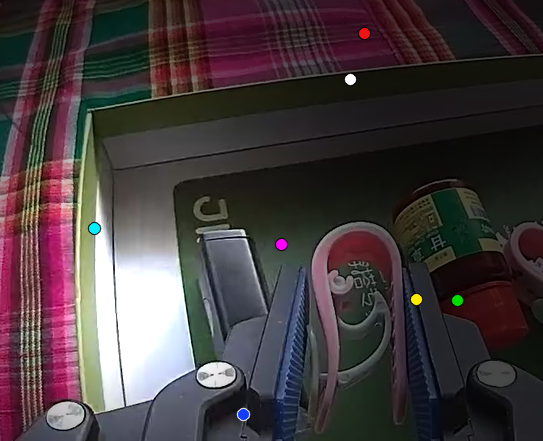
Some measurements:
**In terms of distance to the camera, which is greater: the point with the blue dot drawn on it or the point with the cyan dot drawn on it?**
point with the cyan dot drawn on it

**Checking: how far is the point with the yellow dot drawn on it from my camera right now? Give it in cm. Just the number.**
10.3

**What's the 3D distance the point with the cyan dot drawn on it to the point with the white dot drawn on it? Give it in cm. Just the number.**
11.2

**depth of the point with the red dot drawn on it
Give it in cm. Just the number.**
25.8

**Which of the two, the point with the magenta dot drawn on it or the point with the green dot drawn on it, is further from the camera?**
point with the magenta dot drawn on it

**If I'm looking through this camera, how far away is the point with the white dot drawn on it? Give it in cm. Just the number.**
18.8

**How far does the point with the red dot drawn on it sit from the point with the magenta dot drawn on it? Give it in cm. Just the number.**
14.2

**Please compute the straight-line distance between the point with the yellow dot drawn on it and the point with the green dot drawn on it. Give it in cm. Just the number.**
4.6

